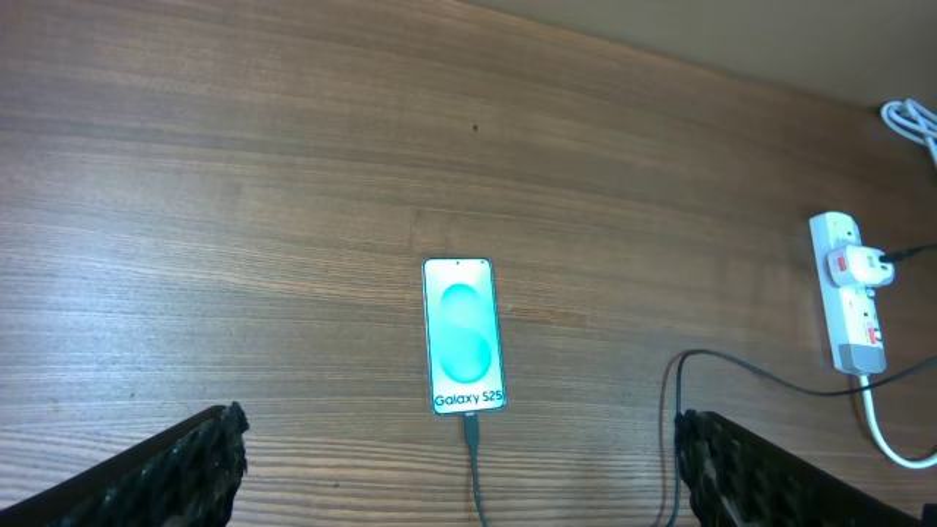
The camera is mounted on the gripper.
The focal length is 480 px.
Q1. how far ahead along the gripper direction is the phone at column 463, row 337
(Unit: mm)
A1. 303 mm.

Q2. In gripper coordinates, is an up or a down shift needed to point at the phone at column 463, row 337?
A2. Down.

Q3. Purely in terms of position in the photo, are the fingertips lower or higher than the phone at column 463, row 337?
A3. Lower.

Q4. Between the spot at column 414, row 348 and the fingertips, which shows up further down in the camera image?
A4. The fingertips.

